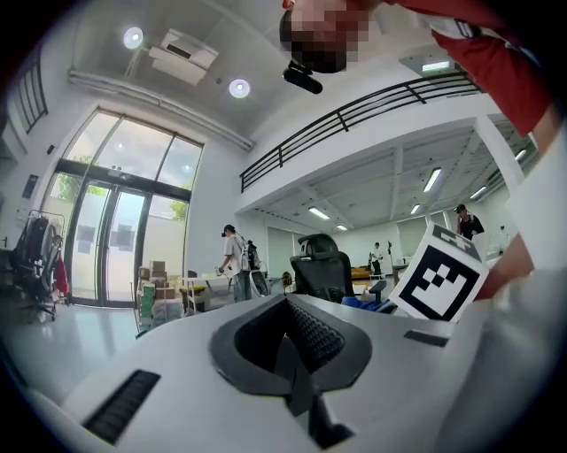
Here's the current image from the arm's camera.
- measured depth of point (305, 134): 2.38 m.
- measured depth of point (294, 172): 2.32 m.
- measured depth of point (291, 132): 2.67 m.
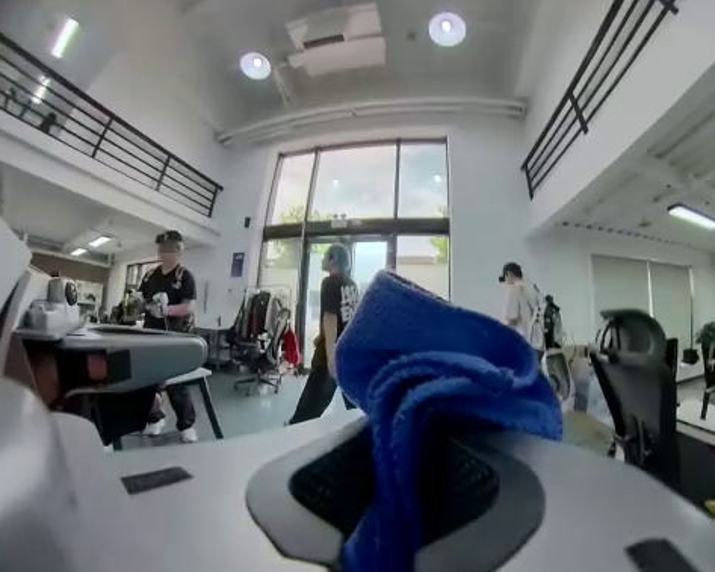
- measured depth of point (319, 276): 3.93 m.
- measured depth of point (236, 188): 4.38 m.
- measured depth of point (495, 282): 2.81 m.
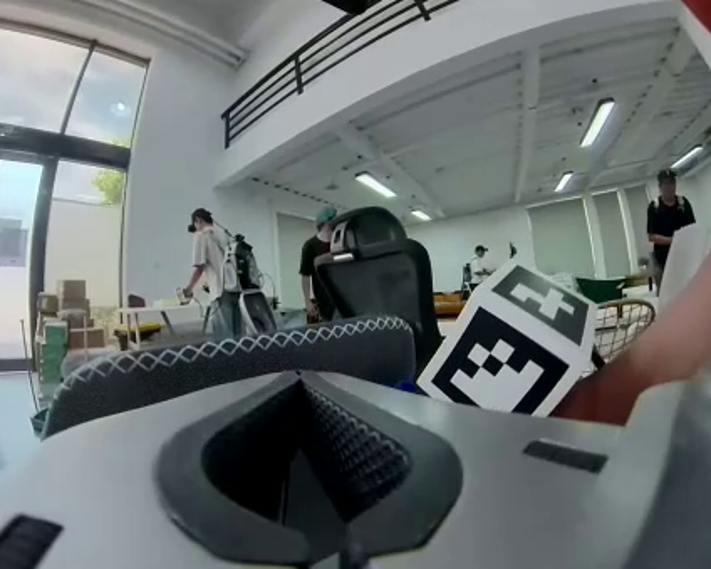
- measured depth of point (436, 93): 2.06 m.
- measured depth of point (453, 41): 1.36 m.
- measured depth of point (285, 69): 2.32 m.
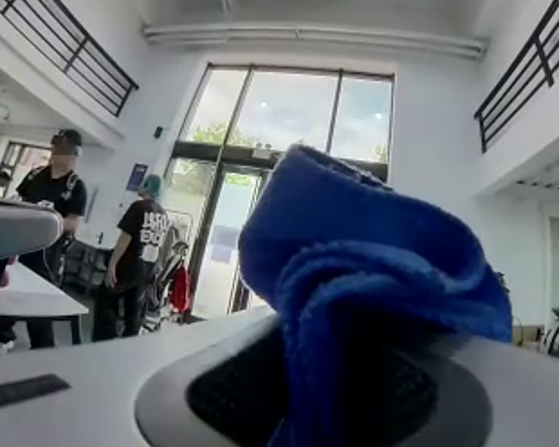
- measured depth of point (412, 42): 3.05 m.
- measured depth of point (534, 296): 2.51 m.
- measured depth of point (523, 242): 2.61 m.
